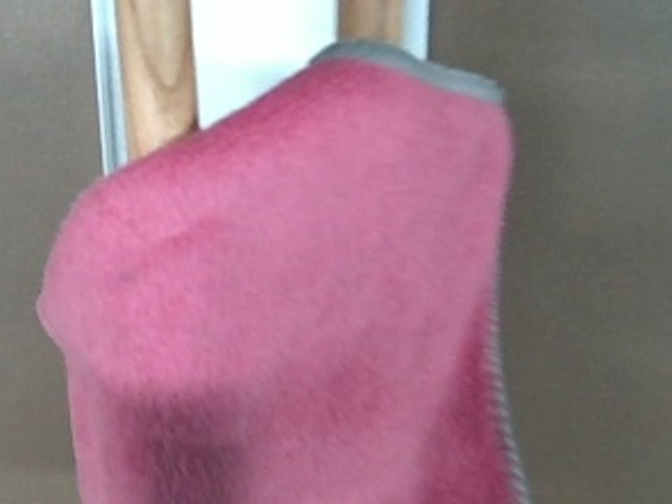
Query: closer one? the point at (91, 368) / the point at (566, 275)
Result: Between the point at (91, 368) and the point at (566, 275), the one closer to the camera is the point at (91, 368).
Query: Find out if the point at (239, 323) is farther than 30 cm from the camera
Answer yes or no.
Result: No
Query: Can you tell how far the point at (328, 32) is from the camera?
Result: Seen from the camera, the point at (328, 32) lies at a depth of 28.6 cm.
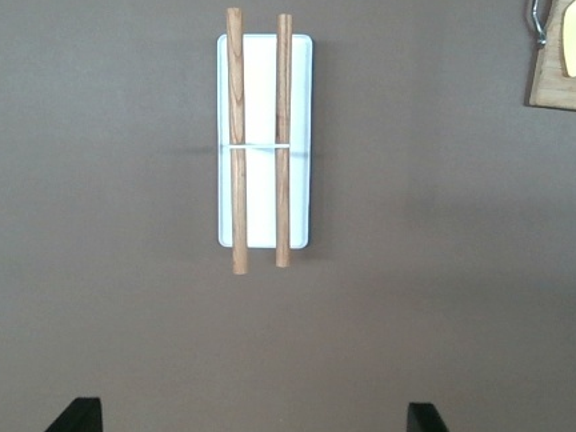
Query: closer one? the point at (242, 131) / the point at (103, 279)
Result: Between the point at (242, 131) and the point at (103, 279), the one closer to the camera is the point at (242, 131).
Query: Find out if the point at (363, 294) is farther than 27 cm from the camera
Answer yes or no.
Result: Yes
Query: Can you tell how far the point at (98, 83) is from the camera?
Result: Seen from the camera, the point at (98, 83) lies at a depth of 59.8 cm.
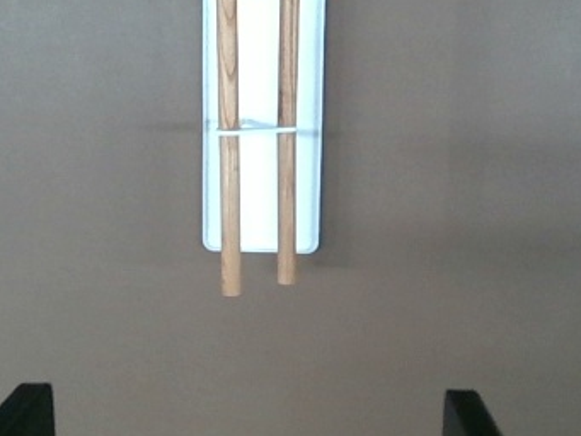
Query: closer one? the point at (493, 55) / the point at (87, 423)
Result: Between the point at (493, 55) and the point at (87, 423), the one closer to the camera is the point at (493, 55).
Query: Find out if the point at (510, 55) is farther than 100 cm from the camera
Answer yes or no.
Result: No
Query: Can you tell how far the point at (189, 293) is from the camera?
Result: Seen from the camera, the point at (189, 293) lies at a depth of 62.7 cm.
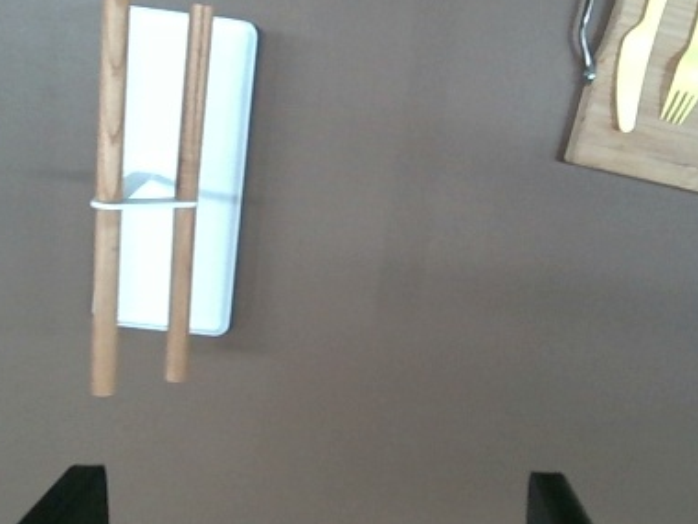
Query: Find out if the point at (45, 72) is farther than 20 cm from the camera
Answer yes or no.
Result: Yes
Query: Can you tell how far the point at (81, 87) is from the camera?
Result: Seen from the camera, the point at (81, 87) lies at a depth of 52.2 cm.
